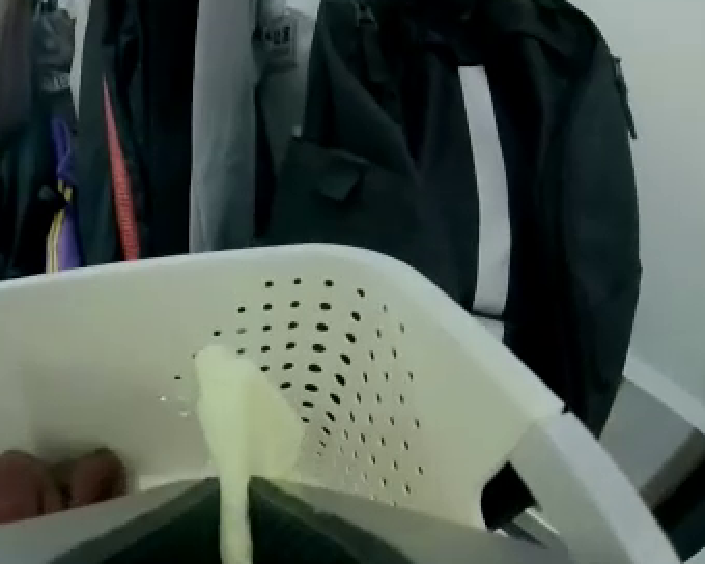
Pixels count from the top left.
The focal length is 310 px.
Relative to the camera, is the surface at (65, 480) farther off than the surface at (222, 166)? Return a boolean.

false

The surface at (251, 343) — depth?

The camera is 121 mm from the surface at (251, 343).

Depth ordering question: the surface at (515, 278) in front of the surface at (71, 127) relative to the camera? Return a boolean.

true

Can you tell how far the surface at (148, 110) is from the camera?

Roughly 336 mm from the viewpoint.

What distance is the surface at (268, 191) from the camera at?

Roughly 361 mm from the viewpoint.

